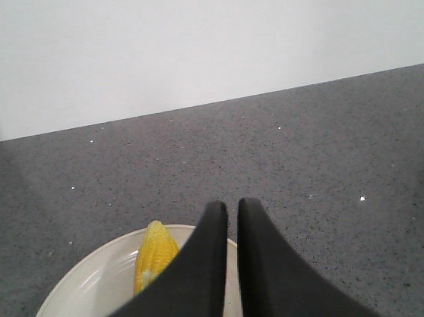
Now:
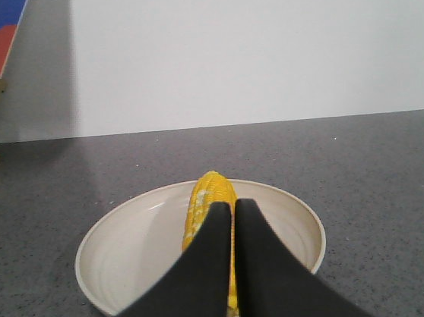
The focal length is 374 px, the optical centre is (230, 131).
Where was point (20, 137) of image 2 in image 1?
out of view
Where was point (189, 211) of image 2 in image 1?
hidden
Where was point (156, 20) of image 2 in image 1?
[65, 5]
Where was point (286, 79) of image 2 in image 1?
[226, 56]
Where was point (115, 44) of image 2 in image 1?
[20, 37]
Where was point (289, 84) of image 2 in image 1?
[229, 62]
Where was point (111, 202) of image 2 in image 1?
[50, 254]
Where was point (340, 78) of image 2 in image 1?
[282, 50]
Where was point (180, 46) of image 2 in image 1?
[100, 32]
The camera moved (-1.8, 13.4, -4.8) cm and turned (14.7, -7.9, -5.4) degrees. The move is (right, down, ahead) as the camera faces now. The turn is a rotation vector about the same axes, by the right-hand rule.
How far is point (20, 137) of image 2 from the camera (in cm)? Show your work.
In image 1: out of view, so can't triangulate
Estimated depth ≈ 66.7 cm
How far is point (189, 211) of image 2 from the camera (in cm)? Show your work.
In image 1: hidden, so can't triangulate
Estimated depth ≈ 29.9 cm
